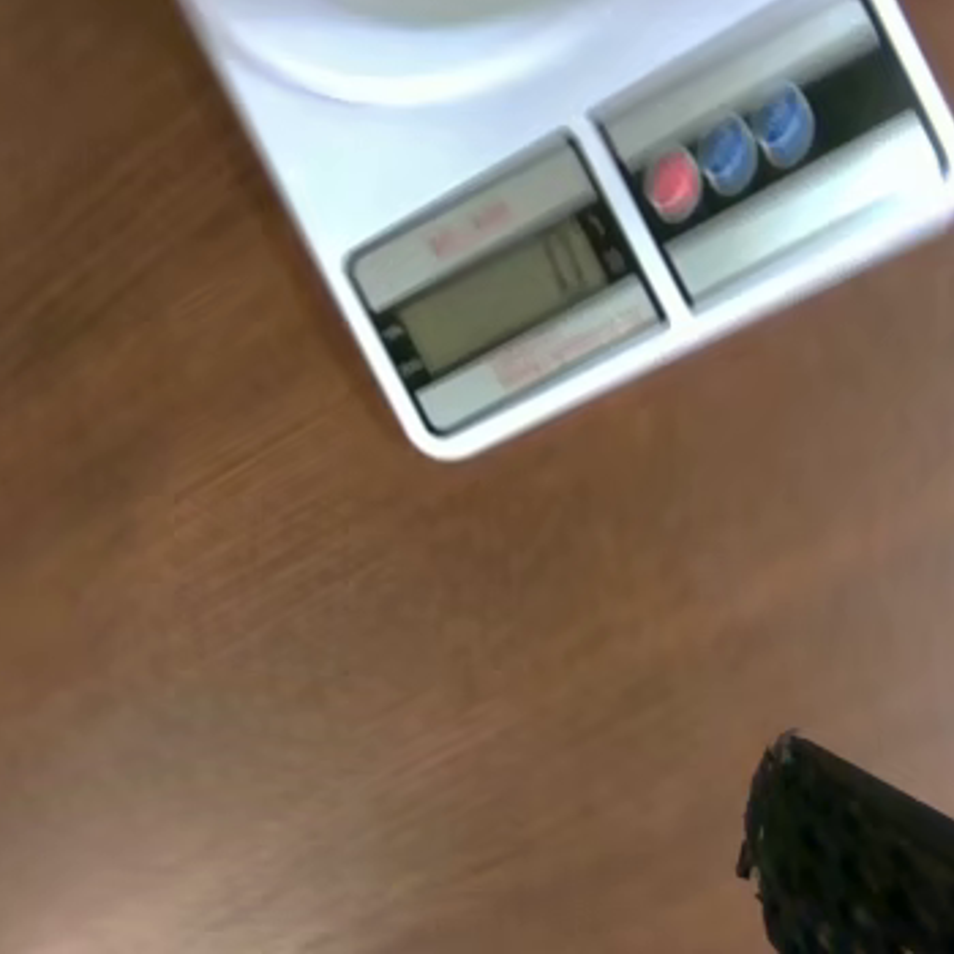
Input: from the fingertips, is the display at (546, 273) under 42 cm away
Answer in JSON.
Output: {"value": true}
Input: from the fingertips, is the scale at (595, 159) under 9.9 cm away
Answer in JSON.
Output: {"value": false}
